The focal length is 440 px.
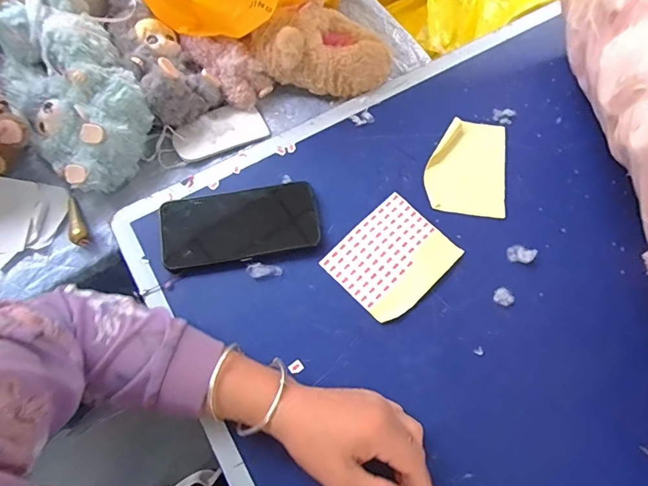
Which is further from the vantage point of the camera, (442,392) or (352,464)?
(442,392)

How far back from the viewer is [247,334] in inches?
17.31

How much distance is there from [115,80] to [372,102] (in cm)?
29.2

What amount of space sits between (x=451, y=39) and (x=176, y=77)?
0.419m

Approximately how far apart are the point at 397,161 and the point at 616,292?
0.887ft

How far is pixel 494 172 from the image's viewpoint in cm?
50.8

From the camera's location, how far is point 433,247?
0.474m

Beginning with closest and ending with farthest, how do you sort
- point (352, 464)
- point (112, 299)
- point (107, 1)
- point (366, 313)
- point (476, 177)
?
point (352, 464), point (112, 299), point (366, 313), point (476, 177), point (107, 1)

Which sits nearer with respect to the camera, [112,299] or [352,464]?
[352,464]

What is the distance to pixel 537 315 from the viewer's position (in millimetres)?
452

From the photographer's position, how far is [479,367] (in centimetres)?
43.3

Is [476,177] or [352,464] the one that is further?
[476,177]

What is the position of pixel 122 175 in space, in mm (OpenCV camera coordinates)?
(-228, -77, 499)

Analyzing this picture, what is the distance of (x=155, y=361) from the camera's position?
36.2cm

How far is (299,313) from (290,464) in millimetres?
137

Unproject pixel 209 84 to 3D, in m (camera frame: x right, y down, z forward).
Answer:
(-0.137, -0.190, 0.529)

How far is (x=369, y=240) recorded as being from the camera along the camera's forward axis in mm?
473

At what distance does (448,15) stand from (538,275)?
1.492ft

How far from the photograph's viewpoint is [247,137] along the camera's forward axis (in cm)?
54.2

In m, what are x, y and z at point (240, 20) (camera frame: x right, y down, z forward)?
(-0.098, -0.261, 0.516)

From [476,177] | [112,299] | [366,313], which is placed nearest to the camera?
[112,299]

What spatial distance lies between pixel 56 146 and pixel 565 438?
603 mm

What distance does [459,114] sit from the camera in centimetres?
53.1
